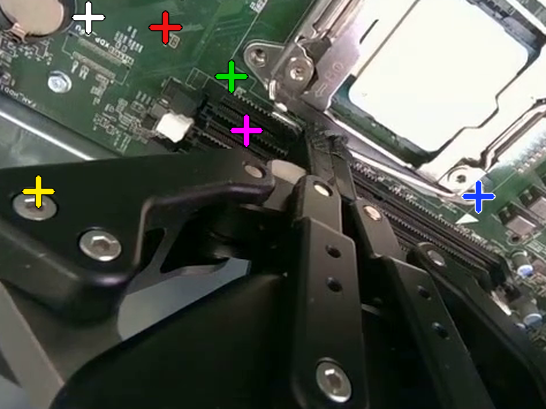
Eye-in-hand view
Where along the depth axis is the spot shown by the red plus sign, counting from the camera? About 14.1 cm from the camera.
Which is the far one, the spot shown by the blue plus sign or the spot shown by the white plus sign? The spot shown by the blue plus sign lies farther out.
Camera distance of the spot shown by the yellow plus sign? The depth is 7.5 cm.
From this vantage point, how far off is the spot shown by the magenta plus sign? Somewhere near 16.0 cm.
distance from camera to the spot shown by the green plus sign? That's 15.0 cm.
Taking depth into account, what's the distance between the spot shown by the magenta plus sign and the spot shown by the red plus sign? It's about 4.3 cm.
